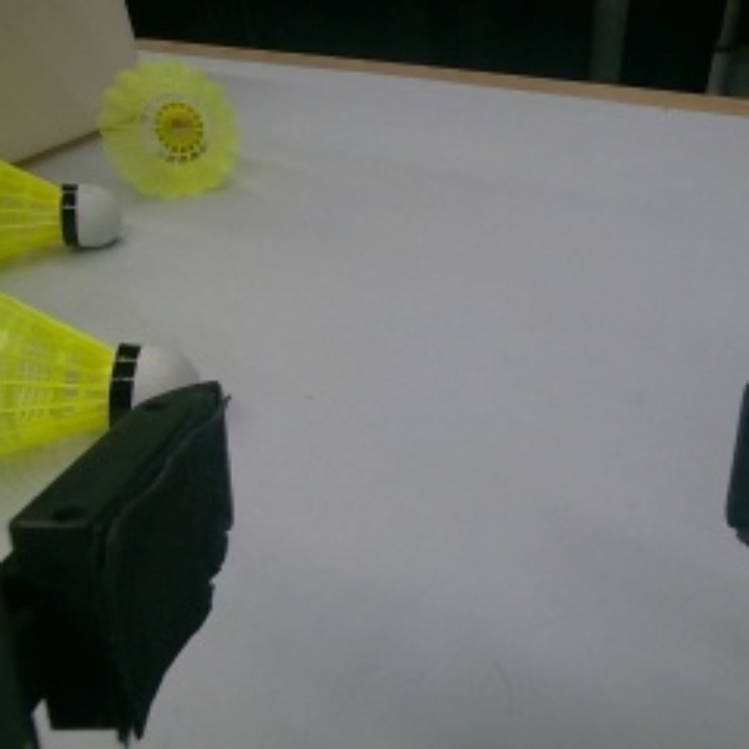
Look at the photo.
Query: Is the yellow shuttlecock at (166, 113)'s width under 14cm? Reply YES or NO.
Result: YES.
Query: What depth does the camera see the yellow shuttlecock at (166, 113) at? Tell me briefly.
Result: Looks like 32.9cm.
